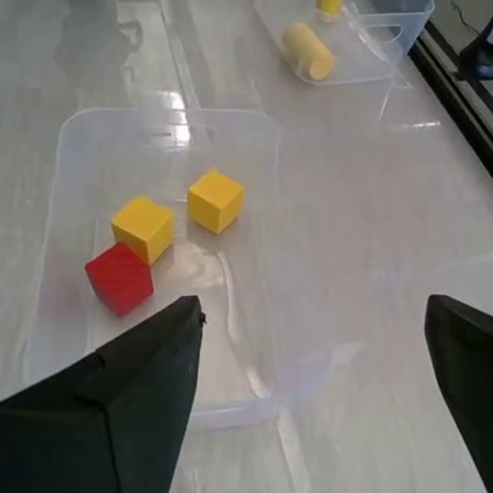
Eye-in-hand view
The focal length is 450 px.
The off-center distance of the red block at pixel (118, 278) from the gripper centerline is 103 mm left.
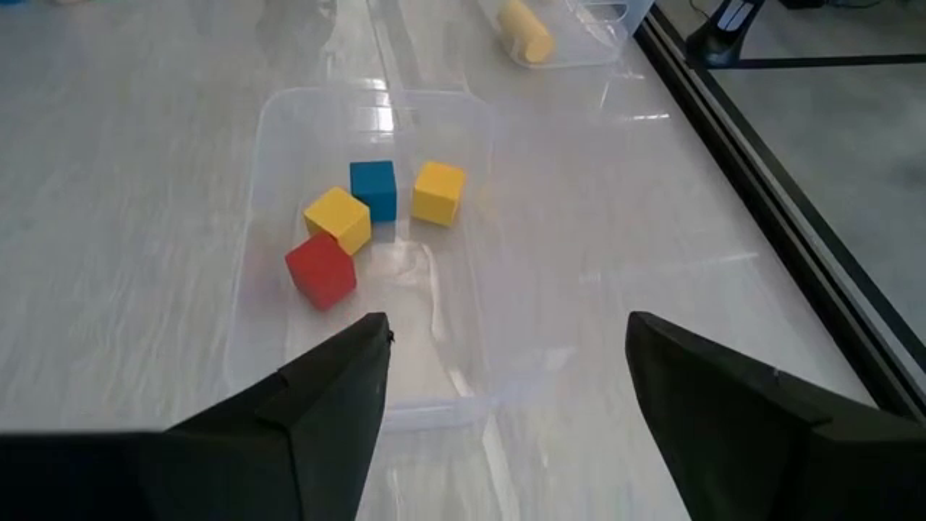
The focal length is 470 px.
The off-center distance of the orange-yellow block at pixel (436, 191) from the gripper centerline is 28 mm left.
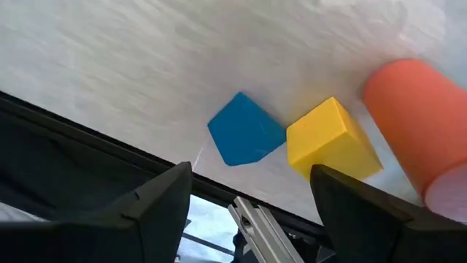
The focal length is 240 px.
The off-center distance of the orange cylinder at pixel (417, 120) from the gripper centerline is 51 mm right.
